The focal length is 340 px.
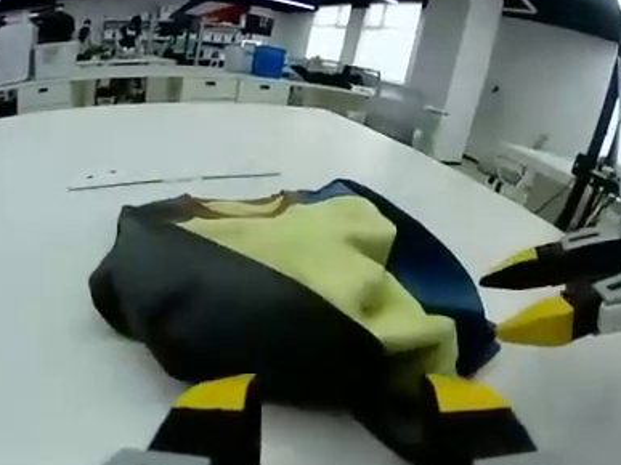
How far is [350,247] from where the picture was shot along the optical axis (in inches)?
7.53

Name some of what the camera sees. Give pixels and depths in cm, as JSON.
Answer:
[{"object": "crumpled shirt", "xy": [291, 286], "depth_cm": 15.4}]

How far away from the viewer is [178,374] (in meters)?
0.155

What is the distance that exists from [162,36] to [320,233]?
619.0 centimetres

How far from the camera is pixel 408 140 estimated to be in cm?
266.7

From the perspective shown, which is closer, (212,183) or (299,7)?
(212,183)

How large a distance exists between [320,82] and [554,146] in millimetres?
3396

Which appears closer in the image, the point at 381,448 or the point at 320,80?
the point at 381,448

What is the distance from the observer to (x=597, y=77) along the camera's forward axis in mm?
2904

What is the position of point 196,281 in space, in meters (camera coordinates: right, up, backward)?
(-0.058, -0.025, -0.165)

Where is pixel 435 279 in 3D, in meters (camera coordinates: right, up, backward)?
(0.088, -0.034, -0.226)

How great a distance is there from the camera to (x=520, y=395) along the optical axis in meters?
0.186

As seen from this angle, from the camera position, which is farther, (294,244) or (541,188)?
(541,188)

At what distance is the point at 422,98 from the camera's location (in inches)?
107.82

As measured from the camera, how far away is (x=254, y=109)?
911 mm

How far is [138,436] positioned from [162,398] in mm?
28

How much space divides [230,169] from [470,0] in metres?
4.464

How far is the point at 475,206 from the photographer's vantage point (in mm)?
529
